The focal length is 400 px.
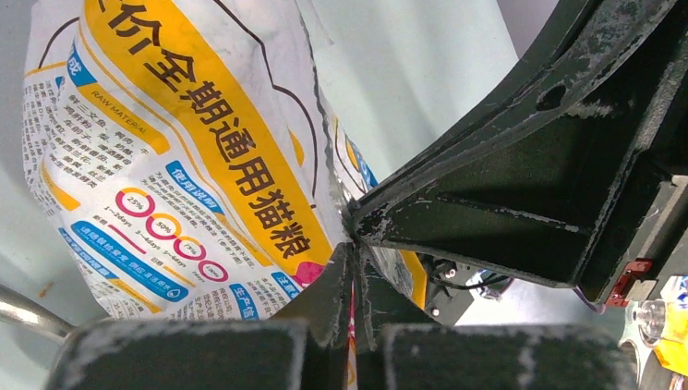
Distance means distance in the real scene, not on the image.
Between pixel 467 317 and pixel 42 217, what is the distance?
49.6 centimetres

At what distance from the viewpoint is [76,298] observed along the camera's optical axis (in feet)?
1.023

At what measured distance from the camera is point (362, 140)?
47.0 cm

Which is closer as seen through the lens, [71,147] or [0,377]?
[71,147]

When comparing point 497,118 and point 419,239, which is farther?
point 419,239

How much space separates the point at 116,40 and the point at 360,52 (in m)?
0.361

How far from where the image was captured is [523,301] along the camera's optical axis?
62.5cm

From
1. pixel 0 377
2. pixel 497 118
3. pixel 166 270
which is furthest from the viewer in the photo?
pixel 0 377

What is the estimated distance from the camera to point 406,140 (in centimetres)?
50.7

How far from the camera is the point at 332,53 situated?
45.4 centimetres

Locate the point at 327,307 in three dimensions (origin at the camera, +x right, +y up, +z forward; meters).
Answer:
(-0.004, -0.024, 0.085)

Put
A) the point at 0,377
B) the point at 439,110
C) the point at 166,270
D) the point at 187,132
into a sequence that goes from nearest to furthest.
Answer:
the point at 187,132 < the point at 166,270 < the point at 0,377 < the point at 439,110

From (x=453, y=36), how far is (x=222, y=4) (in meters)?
0.500

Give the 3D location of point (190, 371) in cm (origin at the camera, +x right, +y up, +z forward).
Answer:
(-1.2, -1.4, 3.2)

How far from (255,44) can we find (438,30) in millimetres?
471

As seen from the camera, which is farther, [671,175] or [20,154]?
[20,154]

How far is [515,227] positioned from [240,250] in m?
0.135

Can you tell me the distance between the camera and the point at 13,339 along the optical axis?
29.1 cm

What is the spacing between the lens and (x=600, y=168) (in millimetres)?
116

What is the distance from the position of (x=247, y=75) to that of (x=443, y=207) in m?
0.088

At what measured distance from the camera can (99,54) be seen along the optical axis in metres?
0.155

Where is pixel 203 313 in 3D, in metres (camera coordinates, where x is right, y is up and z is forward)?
(-0.081, -0.069, 0.231)

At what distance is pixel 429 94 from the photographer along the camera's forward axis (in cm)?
53.6
